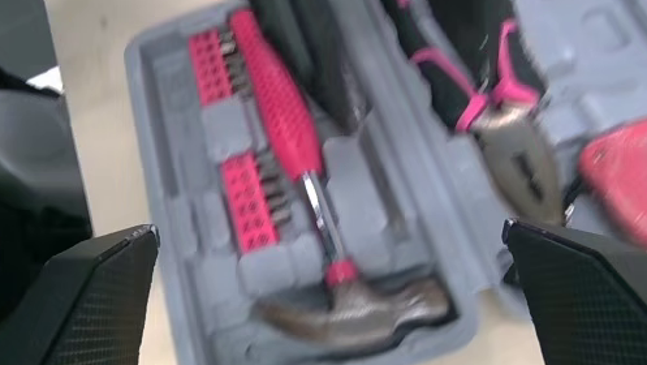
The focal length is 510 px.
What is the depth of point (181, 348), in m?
0.210
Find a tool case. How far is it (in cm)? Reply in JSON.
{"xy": [611, 42], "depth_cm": 23.4}
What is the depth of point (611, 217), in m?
0.205
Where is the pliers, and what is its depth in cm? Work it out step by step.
Location: (495, 111)
Edges: (435, 111), (533, 67)
Apparent size = √((533 - 435)² + (111 - 67)²) = 107 px
Physical size ≈ 4.7 cm
Depth = focal length × physical size / apparent size = 510 × 4.7 / 107 = 22.4 cm
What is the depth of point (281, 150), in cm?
23.3
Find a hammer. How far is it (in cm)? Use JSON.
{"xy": [365, 320], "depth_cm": 20.5}
